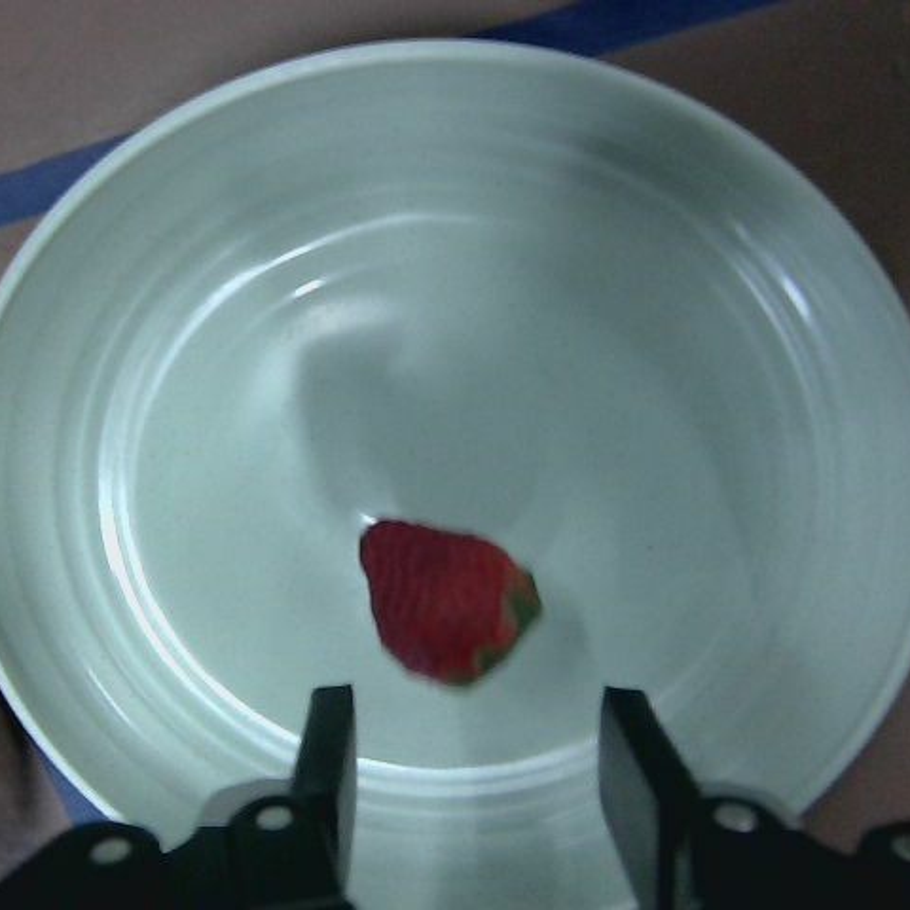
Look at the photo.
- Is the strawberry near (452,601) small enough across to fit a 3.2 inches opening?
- yes
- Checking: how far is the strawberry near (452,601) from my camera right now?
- 7.1 inches
